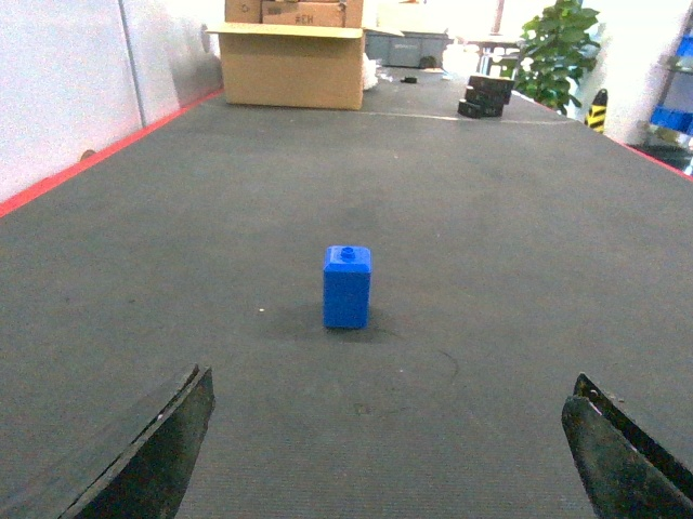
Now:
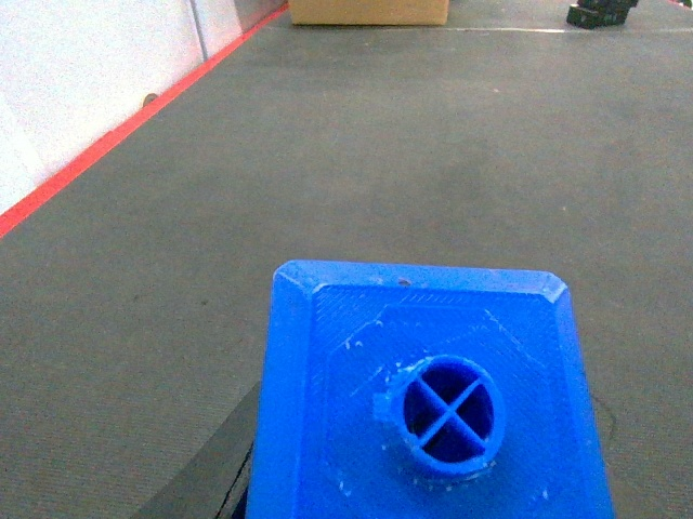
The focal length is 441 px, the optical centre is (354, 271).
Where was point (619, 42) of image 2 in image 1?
[496, 128]
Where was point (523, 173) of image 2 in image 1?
[410, 213]
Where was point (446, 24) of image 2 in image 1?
[360, 109]
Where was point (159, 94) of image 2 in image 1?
[97, 151]
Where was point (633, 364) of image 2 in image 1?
[475, 332]
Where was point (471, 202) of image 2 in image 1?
[366, 232]
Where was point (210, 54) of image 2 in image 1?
[149, 122]
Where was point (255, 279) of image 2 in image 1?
[178, 284]
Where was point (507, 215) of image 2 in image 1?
[393, 240]
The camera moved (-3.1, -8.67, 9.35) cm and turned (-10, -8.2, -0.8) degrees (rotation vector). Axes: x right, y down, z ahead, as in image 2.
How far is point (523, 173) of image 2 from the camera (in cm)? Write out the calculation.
Match in image 1: (410, 213)
Lens distortion: small
With the camera's turn undone = (410, 213) rotated by (10, 8.2, 0.8) degrees = (481, 130)
Parallax in y = 130 - 173 = -43 px
Pixels from centre = 130 - 271 = -141 px
Depth = (focal length × move down - pixels from centre × move ahead) / parallax = (441 × (-8.67) - (-141) × 9.35) / (-43) = (-3823.47 - (-1318.35)) / (-43) = -2505.12 / (-43) = 58.3 cm
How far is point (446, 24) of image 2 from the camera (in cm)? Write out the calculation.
Match in image 1: (360, 109)
Lens distortion: small
With the camera's turn undone = (360, 109) rotated by (10, 8.2, 0.8) degrees = (430, 12)
Parallax in x = 430 - 446 = -16 px
Pixels from centre = 430 - 354 = 76 px
Depth = (focal length × move right - pixels from centre × move ahead) / parallax = (441 × (-3.1) - 76 × 9.35) / (-16) = (-1367.1 - 710.6) / (-16) = -2077.7 / (-16) = 129.9 cm
